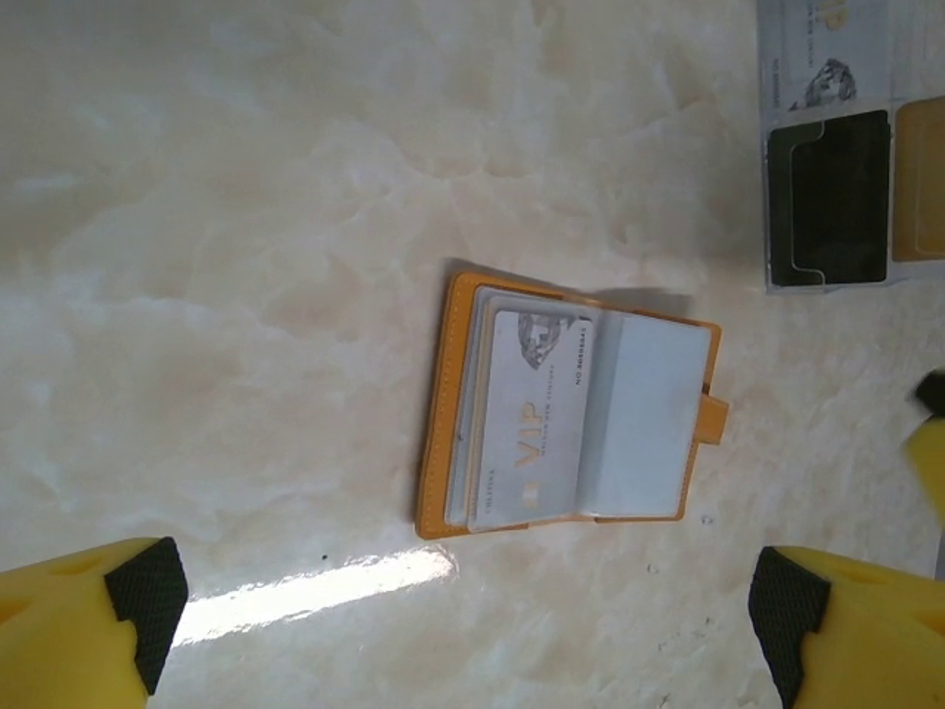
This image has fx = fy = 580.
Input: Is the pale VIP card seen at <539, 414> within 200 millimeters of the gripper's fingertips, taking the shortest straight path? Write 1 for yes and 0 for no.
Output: 1
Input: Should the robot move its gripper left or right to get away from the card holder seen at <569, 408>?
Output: left
